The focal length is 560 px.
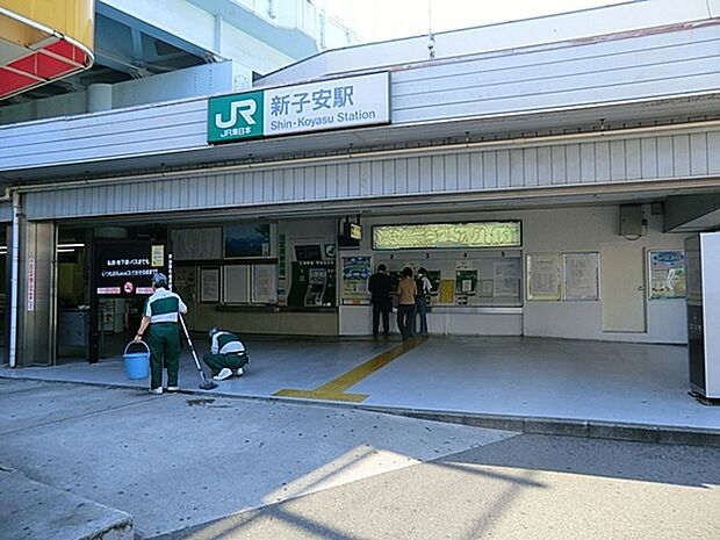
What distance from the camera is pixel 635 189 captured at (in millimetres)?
6387

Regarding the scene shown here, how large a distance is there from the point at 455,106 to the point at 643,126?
6.75 feet

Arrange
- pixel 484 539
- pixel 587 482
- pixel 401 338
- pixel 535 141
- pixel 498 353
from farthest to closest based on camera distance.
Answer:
pixel 401 338 → pixel 498 353 → pixel 535 141 → pixel 587 482 → pixel 484 539

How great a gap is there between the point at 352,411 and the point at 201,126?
4.16 meters

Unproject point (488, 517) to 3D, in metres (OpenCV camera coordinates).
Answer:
(0.83, 1.59, 3.57)

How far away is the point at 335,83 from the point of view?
654 cm

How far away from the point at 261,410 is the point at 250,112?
3627 mm

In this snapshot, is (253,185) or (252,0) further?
(252,0)

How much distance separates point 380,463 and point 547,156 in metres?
4.07

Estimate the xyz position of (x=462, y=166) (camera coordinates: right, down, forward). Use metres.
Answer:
(1.27, -1.28, 6.86)

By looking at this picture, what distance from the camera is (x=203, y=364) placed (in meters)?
9.23

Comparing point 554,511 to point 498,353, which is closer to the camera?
point 554,511

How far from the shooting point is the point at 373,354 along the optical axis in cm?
999

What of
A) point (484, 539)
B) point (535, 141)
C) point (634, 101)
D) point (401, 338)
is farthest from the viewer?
point (401, 338)

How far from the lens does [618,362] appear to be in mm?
8820

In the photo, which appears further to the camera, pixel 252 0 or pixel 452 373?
pixel 252 0

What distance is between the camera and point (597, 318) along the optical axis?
37.6 feet

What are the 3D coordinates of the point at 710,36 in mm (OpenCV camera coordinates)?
(3338, -2225, 5293)

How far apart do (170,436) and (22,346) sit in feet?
19.7

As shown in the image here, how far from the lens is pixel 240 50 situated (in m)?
13.1

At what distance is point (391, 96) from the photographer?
635 cm

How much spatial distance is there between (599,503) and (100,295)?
8.40 m

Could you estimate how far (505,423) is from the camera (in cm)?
562
